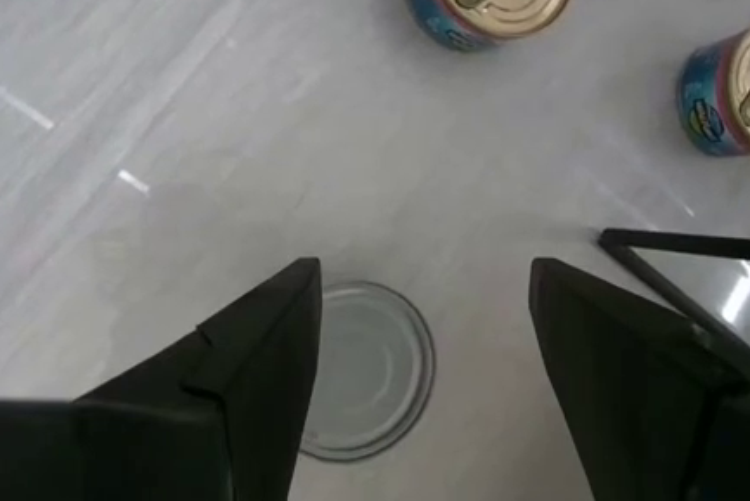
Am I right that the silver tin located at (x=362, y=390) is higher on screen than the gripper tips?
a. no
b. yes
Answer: a
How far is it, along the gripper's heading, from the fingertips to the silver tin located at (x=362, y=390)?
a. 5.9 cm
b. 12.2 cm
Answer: b
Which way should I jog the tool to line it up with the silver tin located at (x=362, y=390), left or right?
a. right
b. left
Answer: b
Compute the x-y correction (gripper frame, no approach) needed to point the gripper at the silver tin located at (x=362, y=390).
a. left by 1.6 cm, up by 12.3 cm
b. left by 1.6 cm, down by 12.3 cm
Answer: b
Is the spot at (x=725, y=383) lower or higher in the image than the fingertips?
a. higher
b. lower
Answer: b
